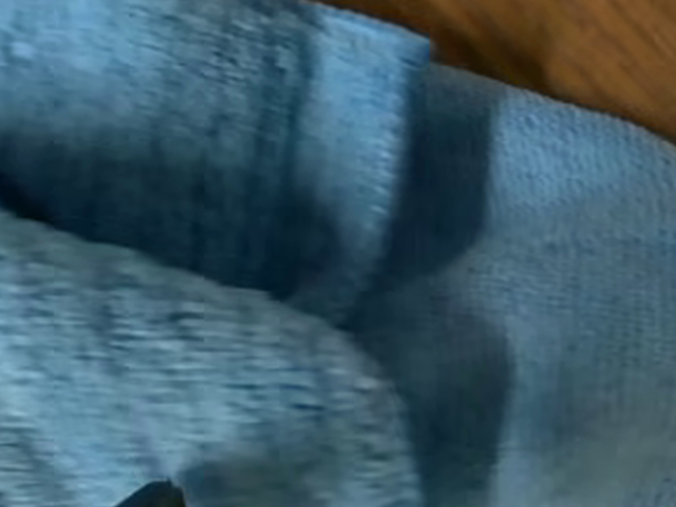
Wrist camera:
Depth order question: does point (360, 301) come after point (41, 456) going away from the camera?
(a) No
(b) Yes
b
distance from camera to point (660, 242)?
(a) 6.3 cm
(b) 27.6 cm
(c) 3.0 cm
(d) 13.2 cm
d
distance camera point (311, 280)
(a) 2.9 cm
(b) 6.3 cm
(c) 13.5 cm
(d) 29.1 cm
c
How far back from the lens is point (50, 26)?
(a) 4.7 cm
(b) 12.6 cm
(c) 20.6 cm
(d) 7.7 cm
b
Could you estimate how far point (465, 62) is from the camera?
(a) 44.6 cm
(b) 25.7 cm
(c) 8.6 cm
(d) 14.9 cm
d
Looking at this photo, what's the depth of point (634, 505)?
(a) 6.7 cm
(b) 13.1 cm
b
